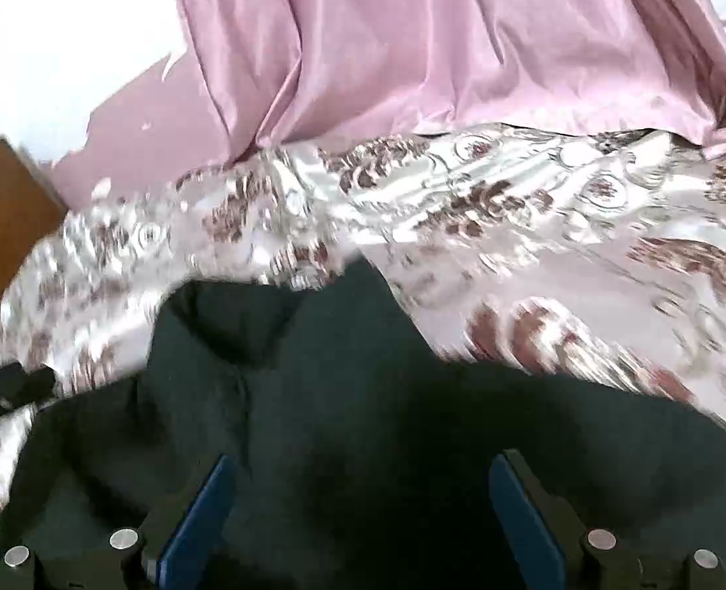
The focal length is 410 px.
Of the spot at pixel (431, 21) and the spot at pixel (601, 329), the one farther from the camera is the spot at pixel (431, 21).
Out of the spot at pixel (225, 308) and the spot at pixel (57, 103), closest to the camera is the spot at pixel (225, 308).
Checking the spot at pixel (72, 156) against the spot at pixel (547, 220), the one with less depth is the spot at pixel (547, 220).
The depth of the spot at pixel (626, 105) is 22.5 inches.
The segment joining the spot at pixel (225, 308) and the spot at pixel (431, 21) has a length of 28.7 inches.
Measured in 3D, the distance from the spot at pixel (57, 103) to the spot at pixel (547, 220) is 53.9 inches.
